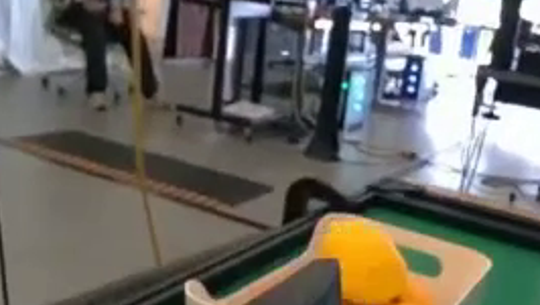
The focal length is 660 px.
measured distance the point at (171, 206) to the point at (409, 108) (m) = 2.52
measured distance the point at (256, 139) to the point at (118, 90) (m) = 1.17
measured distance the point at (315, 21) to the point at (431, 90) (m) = 1.25
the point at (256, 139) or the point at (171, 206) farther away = point at (256, 139)
